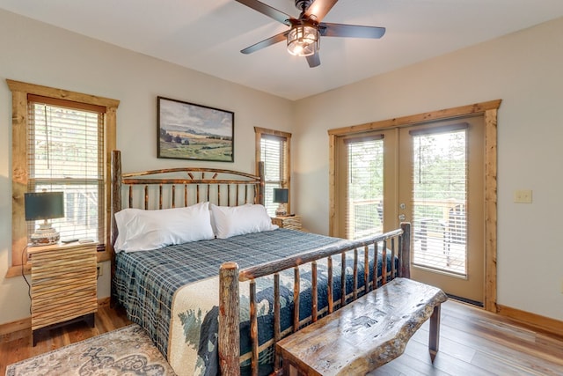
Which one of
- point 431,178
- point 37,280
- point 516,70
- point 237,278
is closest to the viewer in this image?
point 237,278

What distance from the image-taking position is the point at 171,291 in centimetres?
168

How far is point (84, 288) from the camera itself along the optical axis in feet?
7.65

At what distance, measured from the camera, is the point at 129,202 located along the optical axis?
2.93 metres

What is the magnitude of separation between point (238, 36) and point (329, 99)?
1907 mm

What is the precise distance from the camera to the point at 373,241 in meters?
2.12

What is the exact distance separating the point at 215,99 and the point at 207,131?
0.48m

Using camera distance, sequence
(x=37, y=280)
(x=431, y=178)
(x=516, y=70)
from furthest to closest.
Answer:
(x=431, y=178)
(x=516, y=70)
(x=37, y=280)

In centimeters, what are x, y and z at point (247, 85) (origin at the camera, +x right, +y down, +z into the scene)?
(-51, -154, 403)

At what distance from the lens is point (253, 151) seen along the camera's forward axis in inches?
163

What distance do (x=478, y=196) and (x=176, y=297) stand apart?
3.09 metres

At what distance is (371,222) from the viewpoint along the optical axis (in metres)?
3.76

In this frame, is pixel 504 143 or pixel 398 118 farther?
pixel 398 118

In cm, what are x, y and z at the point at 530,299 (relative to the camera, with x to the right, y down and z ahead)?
(234, 105, 250)

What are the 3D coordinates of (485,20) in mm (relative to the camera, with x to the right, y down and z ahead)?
(1838, -1509, 2402)

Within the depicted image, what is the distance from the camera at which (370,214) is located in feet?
12.4

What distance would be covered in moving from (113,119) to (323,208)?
3046 mm

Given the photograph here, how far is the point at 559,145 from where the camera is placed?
238 centimetres

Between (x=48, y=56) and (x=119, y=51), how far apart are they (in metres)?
0.63

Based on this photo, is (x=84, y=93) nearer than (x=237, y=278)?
No

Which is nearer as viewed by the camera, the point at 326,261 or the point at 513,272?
the point at 326,261

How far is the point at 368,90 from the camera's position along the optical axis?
370 cm

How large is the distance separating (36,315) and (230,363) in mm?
1955
